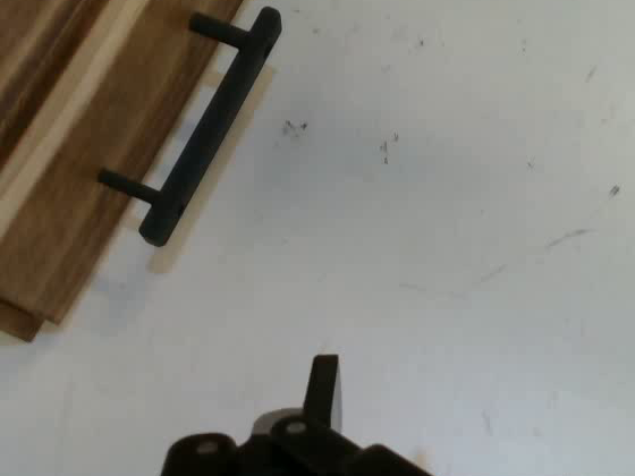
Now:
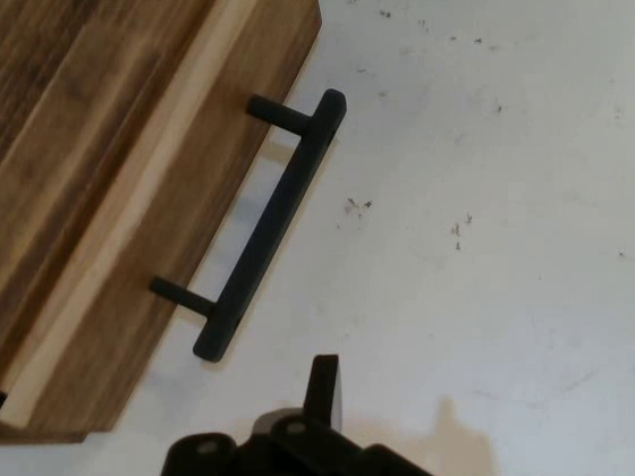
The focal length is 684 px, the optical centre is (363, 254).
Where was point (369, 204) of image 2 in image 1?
[304, 125]
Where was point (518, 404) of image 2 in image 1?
[441, 292]
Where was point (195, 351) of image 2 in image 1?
[140, 232]
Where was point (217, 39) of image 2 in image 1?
out of view
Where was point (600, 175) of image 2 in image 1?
[510, 98]
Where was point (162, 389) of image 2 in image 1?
[109, 290]
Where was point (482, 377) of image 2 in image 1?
[408, 271]
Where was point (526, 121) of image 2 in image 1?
[445, 54]
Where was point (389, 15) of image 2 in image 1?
out of view
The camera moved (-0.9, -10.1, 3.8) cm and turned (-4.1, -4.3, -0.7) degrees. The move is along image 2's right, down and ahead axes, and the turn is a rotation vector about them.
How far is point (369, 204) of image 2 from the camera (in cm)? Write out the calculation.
In image 1: (304, 125)
Lens distortion: small
Corrected for the turn = (304, 125) rotated by (4.1, 4.3, 0.7) degrees = (357, 74)
Shift in y = 74 - 204 = -130 px
Pixels from centre = 74 - 254 = -180 px
Depth = (focal length · move down - pixels from centre · move ahead) / shift = (684 · (-10.1) - (-180) · 3.8) / (-130) = (-6908.4 - (-684)) / (-130) = -6224.4 / (-130) = 47.9 cm
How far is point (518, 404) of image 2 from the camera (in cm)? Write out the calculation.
In image 1: (441, 292)
Lens distortion: small
Corrected for the turn = (441, 292) rotated by (4.1, 4.3, 0.7) degrees = (493, 244)
Shift in y = 244 - 404 = -160 px
Pixels from centre = 244 - 254 = -10 px
Depth = (focal length · move down - pixels from centre · move ahead) / shift = (684 · (-10.1) - (-10) · 3.8) / (-160) = (-6908.4 - (-38)) / (-160) = -6870.4 / (-160) = 42.9 cm
